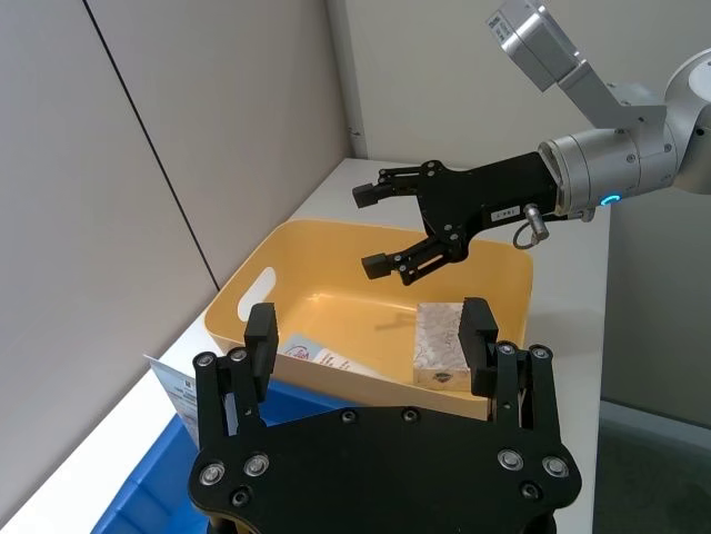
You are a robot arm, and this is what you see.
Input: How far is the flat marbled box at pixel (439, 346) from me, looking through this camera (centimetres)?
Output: The distance from the camera to the flat marbled box at pixel (439, 346) is 47.2 centimeters.
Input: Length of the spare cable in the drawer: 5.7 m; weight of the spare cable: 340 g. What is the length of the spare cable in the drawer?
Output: The spare cable in the drawer is 5.7 m long.
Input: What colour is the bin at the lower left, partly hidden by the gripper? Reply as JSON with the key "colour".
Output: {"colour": "blue"}
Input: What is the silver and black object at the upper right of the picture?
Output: A robot arm
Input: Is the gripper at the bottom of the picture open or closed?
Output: It is open
